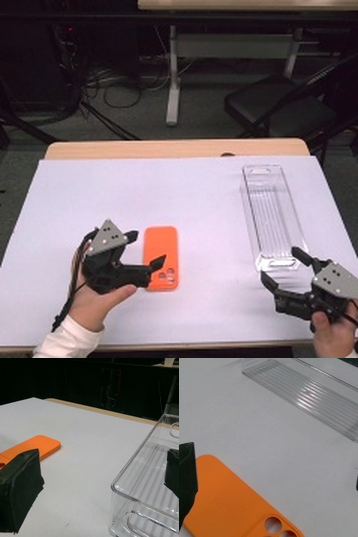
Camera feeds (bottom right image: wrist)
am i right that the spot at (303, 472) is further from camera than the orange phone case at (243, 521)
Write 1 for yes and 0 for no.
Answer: 1
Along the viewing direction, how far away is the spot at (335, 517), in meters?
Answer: 0.238 meters.
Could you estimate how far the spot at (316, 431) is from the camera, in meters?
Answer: 0.335 meters.
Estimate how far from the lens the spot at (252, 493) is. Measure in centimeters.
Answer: 23.1 centimeters.
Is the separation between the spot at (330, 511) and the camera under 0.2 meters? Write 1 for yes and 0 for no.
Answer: 0
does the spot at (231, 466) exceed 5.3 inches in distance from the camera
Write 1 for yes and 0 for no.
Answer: 1
